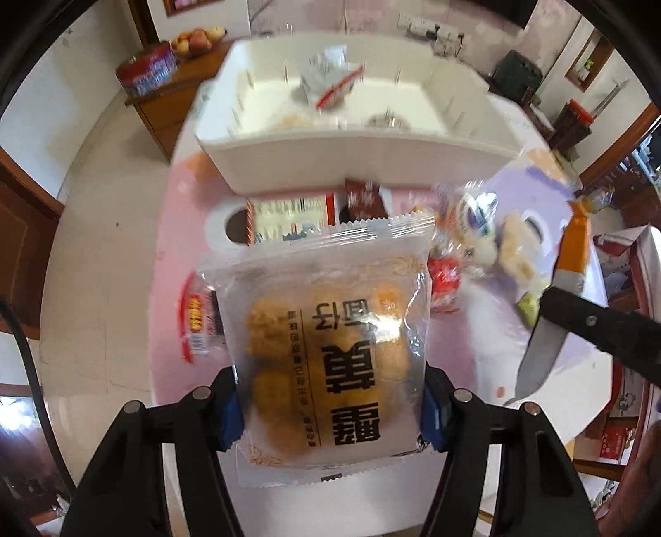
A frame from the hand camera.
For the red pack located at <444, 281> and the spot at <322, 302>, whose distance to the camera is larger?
the red pack located at <444, 281>
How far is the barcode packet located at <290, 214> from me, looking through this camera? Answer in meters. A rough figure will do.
0.23 m
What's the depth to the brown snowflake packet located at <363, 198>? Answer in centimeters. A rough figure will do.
23 cm
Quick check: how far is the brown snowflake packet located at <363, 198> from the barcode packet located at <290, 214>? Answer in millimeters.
72 mm
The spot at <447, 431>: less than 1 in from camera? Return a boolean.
false
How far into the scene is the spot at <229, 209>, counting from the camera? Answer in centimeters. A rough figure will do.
24 cm
